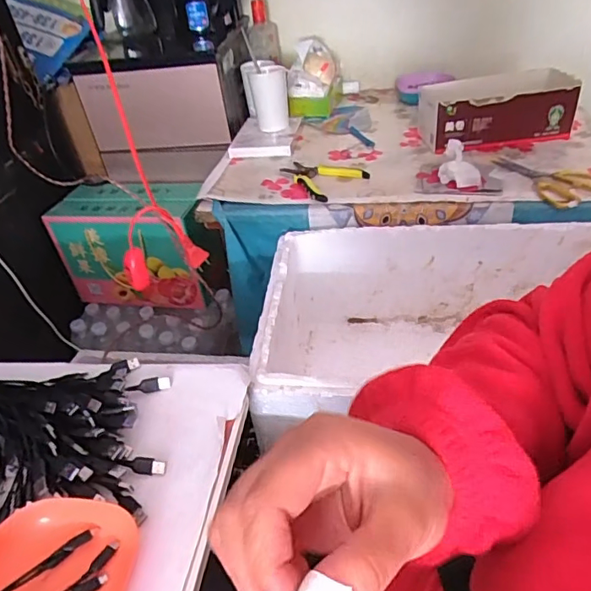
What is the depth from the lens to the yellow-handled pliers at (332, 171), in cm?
92.4
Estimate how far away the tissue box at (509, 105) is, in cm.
95.2
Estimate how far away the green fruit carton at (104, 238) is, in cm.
116.1
